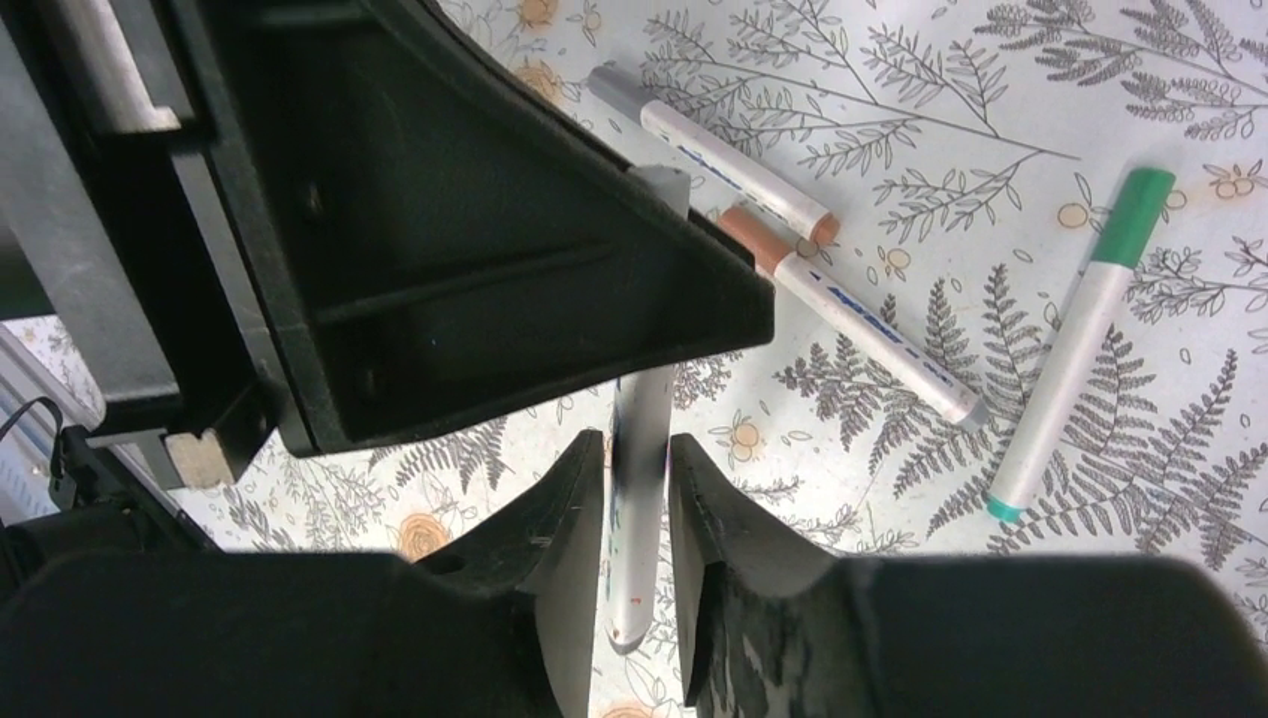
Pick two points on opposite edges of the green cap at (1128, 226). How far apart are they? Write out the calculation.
Physical span ≈ 3.1 cm
Endpoints: (1112, 263), (1155, 169)
Apparent span = √((1155 - 1112)² + (263 - 169)²) = 103 px
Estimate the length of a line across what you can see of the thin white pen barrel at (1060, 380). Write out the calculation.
Physical span ≈ 8.5 cm
Endpoints: (1006, 503), (1113, 264)
Apparent span = √((1113 - 1006)² + (503 - 264)²) = 262 px
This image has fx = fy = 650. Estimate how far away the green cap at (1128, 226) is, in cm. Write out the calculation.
Depth = focal length · physical span / apparent span = 650 · 3.1 / 103 = 19.6 cm
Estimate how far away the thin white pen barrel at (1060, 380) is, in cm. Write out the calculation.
Depth = focal length · physical span / apparent span = 650 · 8.5 / 262 = 21.1 cm
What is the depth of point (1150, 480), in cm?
21.4
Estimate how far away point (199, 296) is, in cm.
9.1
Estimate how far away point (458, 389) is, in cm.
11.2
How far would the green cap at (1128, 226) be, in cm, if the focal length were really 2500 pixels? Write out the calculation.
Depth = focal length · physical span / apparent span = 2500 · 3.1 / 103 = 75.2 cm
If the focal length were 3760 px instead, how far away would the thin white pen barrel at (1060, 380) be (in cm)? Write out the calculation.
Depth = focal length · physical span / apparent span = 3760 · 8.5 / 262 = 122.0 cm
